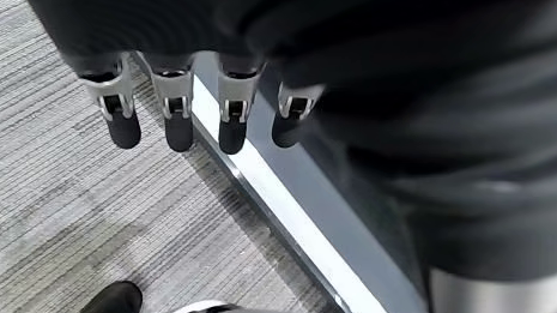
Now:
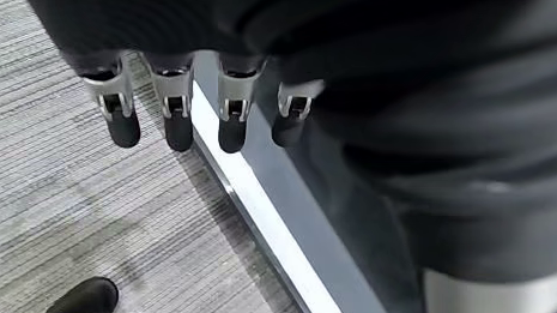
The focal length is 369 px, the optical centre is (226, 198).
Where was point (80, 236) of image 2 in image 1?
[97, 243]
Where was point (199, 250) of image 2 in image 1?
[215, 242]
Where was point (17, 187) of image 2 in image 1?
[28, 201]
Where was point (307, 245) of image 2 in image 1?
[324, 224]
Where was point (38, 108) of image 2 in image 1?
[39, 120]
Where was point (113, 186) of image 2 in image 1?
[122, 189]
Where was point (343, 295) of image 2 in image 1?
[365, 270]
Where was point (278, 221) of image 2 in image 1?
[293, 204]
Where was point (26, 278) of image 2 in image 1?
[49, 291]
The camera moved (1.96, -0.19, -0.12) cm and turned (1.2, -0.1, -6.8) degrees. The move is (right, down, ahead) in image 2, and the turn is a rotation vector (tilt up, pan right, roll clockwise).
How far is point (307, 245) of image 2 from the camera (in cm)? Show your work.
Match in image 1: (324, 224)
Lens distortion: small
Corrected for the turn = (324, 224) rotated by (-1.2, 0.1, 6.8) degrees = (321, 243)
Shift in x = 321 - 307 = 14 px
Pixels from centre = 321 - 226 = 95 px
Depth = (focal length * move right - pixels from centre * move ahead) / shift = (369 * 1.96 - 95 * (-0.12)) / 14 = (723.24 - (-11.4)) / 14 = 734.64 / 14 = 52.5 cm
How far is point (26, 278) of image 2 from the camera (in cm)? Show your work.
Match in image 1: (49, 291)
Lens distortion: small
Corrected for the turn = (49, 291) rotated by (-1.2, 0.1, 6.8) degrees = (39, 277)
Shift in x = 39 - 26 = 13 px
Pixels from centre = 39 - 226 = -187 px
Depth = (focal length * move right - pixels from centre * move ahead) / shift = (369 * 1.96 - (-187) * (-0.12)) / 13 = (723.24 - 22.44) / 13 = 700.8 / 13 = 53.9 cm
